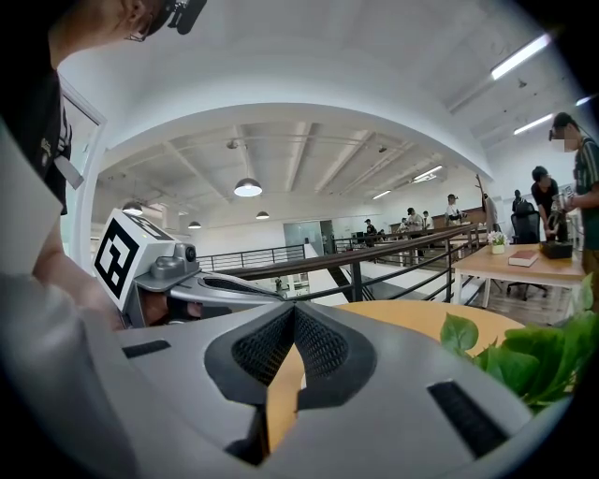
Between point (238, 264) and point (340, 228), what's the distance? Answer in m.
~4.776 meters
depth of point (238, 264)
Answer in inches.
~227.1 inches
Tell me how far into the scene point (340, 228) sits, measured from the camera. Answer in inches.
~246.1 inches
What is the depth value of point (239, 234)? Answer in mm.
~5895 millimeters
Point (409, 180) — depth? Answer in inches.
~187.2 inches
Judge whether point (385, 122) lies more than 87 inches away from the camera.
No
